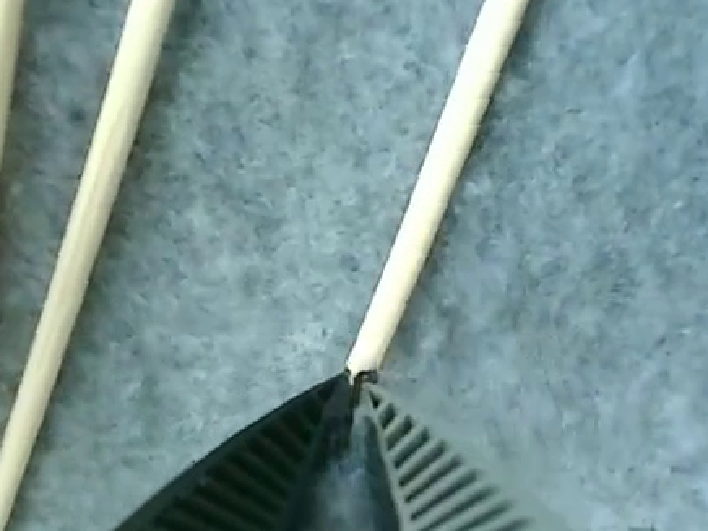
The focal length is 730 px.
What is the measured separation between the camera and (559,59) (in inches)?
4.31

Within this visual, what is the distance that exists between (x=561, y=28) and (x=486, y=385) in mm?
63

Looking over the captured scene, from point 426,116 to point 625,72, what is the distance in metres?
0.030

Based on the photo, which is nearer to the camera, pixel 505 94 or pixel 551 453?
pixel 505 94

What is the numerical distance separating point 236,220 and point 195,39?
2.9 centimetres

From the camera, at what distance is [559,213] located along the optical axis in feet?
0.393

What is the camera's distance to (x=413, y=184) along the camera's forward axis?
120mm

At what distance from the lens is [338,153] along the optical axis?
11.8cm

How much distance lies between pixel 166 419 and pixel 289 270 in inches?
1.68

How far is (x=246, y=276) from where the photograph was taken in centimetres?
12.9

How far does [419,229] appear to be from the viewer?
4.75 inches

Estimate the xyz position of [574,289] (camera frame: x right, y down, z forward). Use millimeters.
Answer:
(38, 4, 125)

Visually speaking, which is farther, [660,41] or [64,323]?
[64,323]

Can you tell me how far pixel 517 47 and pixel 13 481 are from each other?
12.8 centimetres

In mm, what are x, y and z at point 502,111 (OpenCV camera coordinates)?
(23, -24, 113)

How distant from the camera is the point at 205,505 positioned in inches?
3.85

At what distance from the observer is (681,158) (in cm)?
11.4

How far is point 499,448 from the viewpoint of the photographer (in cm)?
14.0

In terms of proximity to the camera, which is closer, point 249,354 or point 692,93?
point 692,93

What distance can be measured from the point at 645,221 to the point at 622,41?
2.9 cm

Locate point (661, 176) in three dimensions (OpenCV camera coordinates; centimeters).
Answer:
(4.9, -1.4, 11.6)
